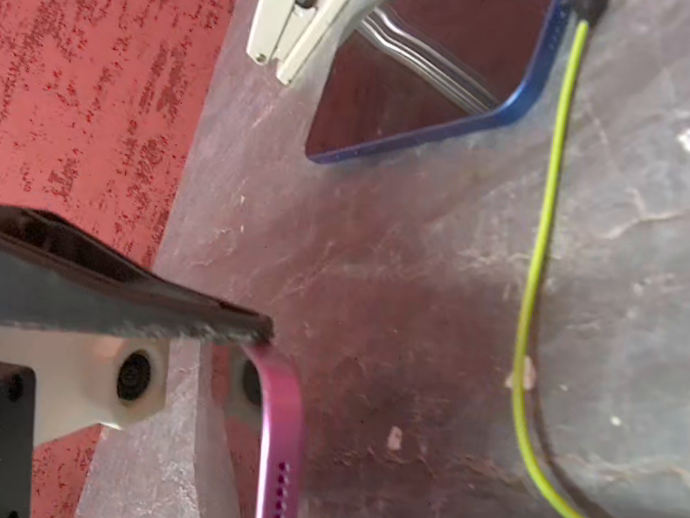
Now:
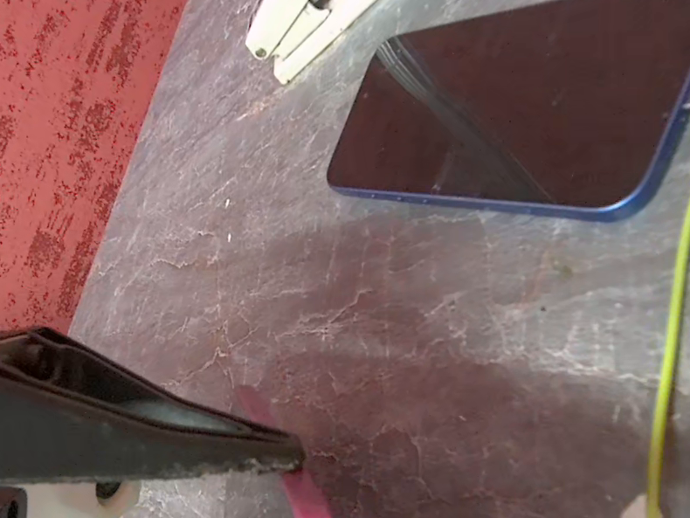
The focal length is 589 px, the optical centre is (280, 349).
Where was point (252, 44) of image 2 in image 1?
[252, 51]
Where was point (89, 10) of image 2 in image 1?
[140, 58]
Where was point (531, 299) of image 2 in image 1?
[449, 211]
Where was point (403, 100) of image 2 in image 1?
[363, 66]
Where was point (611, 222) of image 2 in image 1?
[511, 123]
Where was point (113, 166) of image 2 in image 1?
[167, 194]
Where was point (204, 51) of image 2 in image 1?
[234, 75]
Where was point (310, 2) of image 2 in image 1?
[297, 3]
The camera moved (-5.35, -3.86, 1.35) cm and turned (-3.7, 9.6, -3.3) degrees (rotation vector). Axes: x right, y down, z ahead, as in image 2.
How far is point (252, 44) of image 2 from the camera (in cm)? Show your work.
Same point in image 1: (252, 51)
Lens distortion: small, but non-square pixels can throw off triangulation
Depth ≈ 34.9 cm
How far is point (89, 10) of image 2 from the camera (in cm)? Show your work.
Same point in image 1: (140, 58)
Lens distortion: small, but non-square pixels can throw off triangulation
Depth ≈ 59.4 cm
